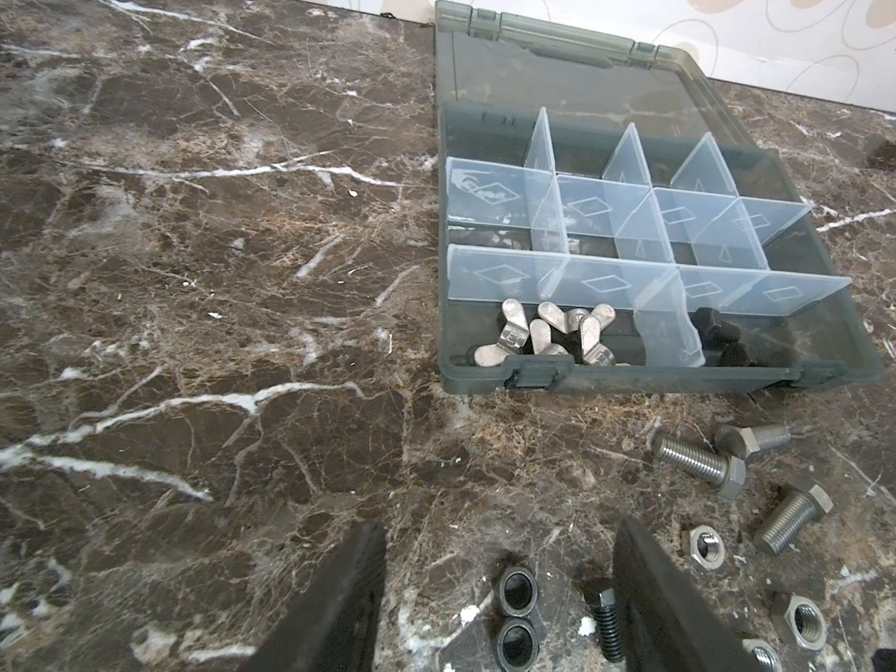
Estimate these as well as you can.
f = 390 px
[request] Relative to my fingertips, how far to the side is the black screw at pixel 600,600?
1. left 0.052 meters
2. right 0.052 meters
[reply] 2
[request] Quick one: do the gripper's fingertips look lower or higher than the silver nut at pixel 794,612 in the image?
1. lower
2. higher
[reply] 2
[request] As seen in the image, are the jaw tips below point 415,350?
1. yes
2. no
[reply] 1
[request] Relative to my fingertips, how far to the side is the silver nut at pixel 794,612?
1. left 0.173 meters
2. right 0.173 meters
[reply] 2
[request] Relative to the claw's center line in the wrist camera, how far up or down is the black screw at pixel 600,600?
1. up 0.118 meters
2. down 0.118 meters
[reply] 2
